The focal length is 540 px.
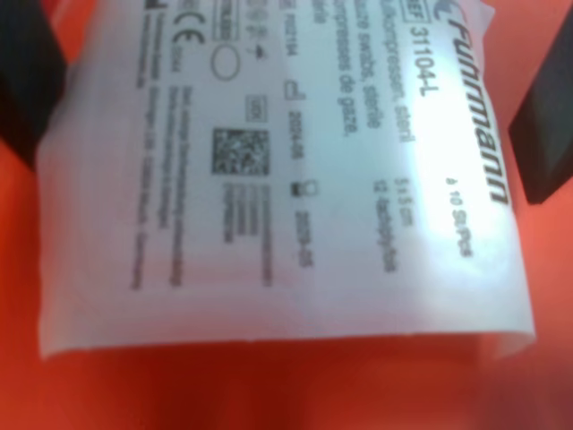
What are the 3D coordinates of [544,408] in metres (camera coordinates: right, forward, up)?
(0.042, 0.089, -0.032)

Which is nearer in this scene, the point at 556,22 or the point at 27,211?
the point at 27,211

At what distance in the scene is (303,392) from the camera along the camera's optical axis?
0.09 m

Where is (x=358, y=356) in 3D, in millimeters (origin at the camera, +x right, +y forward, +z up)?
(12, 93, -25)

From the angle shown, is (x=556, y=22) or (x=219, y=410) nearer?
(x=219, y=410)

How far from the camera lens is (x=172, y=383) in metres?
0.09

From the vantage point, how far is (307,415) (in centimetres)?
8.8

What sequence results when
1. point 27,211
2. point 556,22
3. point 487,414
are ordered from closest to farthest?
point 487,414, point 27,211, point 556,22

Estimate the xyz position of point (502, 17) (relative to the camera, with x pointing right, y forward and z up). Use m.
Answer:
(0.055, 0.140, 0.049)

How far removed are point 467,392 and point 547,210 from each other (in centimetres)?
4.1

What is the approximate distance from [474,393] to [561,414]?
0.045 feet

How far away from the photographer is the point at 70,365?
0.09 meters

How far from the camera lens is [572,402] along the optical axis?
8.9 centimetres

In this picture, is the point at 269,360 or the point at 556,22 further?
the point at 556,22

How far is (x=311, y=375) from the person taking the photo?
0.09 m

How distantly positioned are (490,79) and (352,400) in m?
0.08

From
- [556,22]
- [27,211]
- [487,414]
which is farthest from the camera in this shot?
[556,22]

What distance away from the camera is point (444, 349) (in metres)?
0.09

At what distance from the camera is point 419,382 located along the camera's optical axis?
9.1 centimetres

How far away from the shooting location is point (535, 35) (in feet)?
0.45

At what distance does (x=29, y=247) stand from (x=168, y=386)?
39 mm

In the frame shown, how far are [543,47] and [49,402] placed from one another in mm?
131
